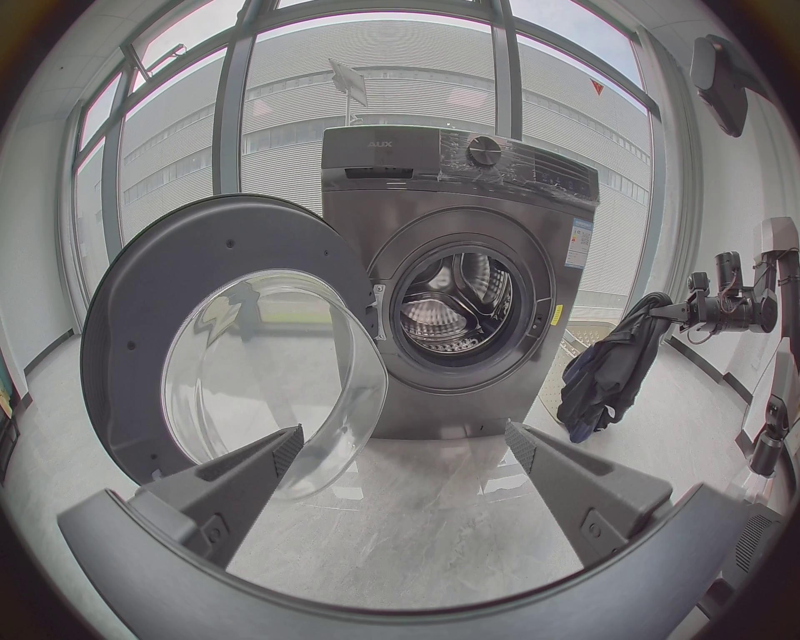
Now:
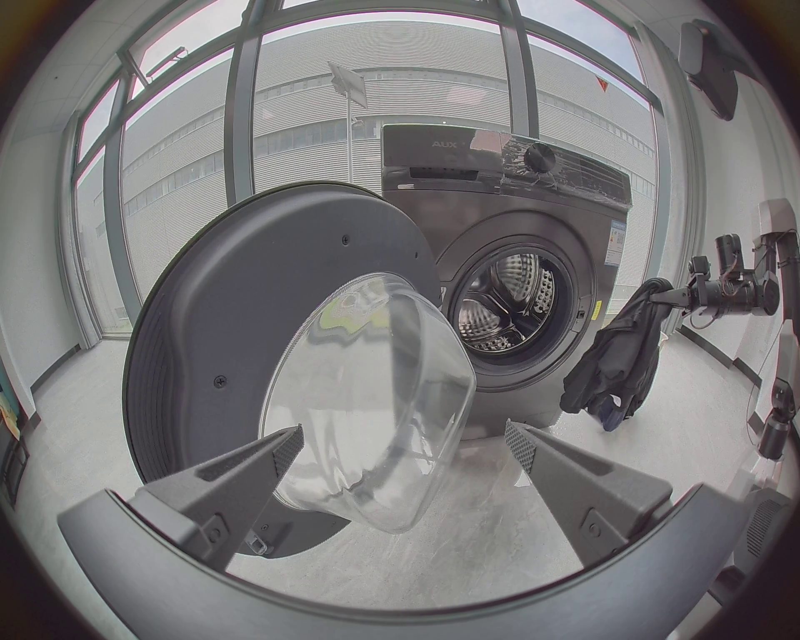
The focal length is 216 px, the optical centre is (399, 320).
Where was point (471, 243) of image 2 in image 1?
[409, 241]
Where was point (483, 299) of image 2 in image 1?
[446, 300]
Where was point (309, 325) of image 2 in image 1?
[199, 312]
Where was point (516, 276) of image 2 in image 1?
[481, 277]
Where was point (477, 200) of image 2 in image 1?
[414, 198]
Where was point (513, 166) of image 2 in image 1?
[452, 162]
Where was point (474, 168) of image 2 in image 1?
[410, 167]
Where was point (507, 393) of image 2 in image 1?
[459, 395]
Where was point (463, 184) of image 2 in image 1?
[399, 183]
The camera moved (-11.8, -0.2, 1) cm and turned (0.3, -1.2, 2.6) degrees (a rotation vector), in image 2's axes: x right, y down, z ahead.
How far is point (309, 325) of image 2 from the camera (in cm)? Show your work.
Same point in image 1: (199, 312)
Lens distortion: too large to triangulate
Depth by eye: about 15.0 cm
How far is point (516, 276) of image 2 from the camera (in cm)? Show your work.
Same point in image 1: (481, 277)
Lens distortion: too large to triangulate
Depth by eye: about 72.1 cm
